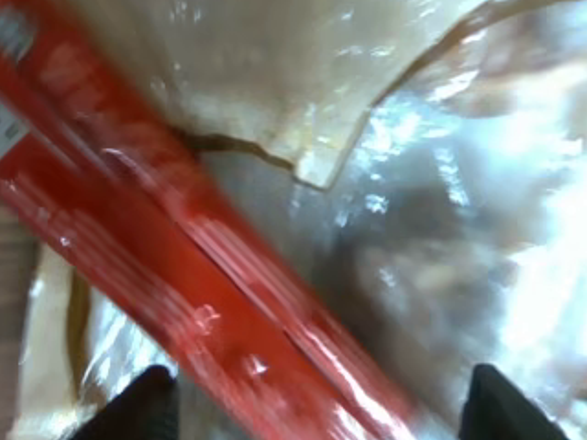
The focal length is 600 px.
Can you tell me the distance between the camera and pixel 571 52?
0.11 m

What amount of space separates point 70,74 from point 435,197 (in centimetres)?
7.3

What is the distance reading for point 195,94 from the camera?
0.11m

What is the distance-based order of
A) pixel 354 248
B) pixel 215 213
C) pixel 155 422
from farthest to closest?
pixel 354 248 → pixel 215 213 → pixel 155 422

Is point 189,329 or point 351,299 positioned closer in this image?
point 189,329

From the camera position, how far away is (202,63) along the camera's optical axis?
10.8 cm

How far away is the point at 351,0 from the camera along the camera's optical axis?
10.6cm

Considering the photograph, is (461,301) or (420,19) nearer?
(420,19)

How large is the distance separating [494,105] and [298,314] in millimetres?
56

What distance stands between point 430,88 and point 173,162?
51 mm

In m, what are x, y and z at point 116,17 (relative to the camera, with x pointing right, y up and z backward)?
(-0.031, 0.036, -0.104)

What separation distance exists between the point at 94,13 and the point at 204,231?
0.04 m

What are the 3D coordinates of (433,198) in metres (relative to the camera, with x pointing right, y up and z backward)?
(0.029, 0.004, -0.122)

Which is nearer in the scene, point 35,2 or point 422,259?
point 35,2

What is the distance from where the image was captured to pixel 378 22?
0.355 ft

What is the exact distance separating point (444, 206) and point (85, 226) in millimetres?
70

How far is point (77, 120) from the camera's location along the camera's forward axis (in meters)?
0.09

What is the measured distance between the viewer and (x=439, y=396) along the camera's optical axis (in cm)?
13.2

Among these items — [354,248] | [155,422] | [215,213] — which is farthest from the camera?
[354,248]

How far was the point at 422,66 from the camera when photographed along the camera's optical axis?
4.41 inches

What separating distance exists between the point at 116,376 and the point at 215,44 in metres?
0.07

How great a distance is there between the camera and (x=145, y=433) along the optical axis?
0.07 m

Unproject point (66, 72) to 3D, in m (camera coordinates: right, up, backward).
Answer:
(-0.035, 0.023, -0.092)
